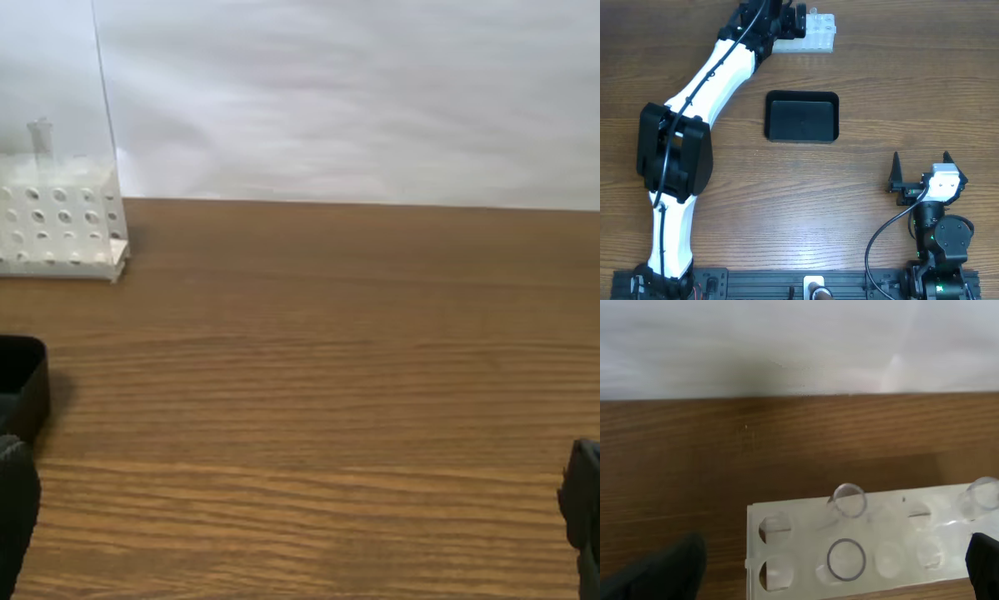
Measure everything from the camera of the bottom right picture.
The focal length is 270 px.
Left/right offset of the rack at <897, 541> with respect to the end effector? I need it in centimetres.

right by 4

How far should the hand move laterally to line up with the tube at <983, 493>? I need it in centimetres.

right by 9

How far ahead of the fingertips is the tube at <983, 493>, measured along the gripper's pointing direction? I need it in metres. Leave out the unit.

0.07

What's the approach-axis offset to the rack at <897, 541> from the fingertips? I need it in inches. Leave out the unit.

2

